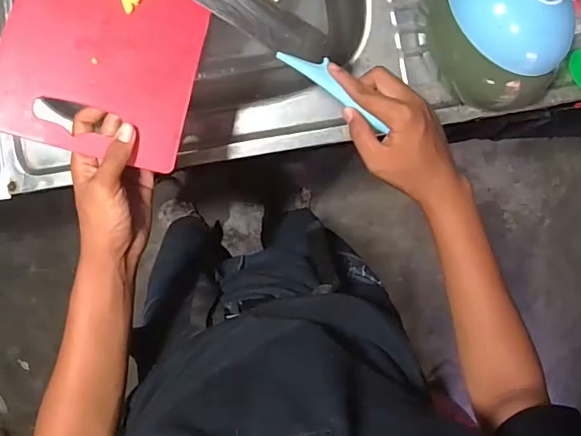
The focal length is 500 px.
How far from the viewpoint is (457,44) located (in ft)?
1.835

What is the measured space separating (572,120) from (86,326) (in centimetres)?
75.3

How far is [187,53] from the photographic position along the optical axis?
414 millimetres

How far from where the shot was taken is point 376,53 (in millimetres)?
591

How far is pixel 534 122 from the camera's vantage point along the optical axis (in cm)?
71.4

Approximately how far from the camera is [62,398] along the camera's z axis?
1.256 ft

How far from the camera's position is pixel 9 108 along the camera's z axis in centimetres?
37.1

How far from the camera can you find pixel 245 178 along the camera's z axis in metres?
1.407

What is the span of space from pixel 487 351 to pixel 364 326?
12.3 cm

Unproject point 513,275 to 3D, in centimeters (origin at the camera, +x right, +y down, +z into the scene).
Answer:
(79.8, 22.8, 163.6)

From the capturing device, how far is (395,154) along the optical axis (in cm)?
42.9

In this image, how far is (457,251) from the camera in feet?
1.426

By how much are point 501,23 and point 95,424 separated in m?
0.597

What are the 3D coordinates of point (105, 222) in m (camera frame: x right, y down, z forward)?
(-0.149, 0.006, 0.383)

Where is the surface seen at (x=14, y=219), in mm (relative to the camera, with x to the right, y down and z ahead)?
(-858, 29, 1380)
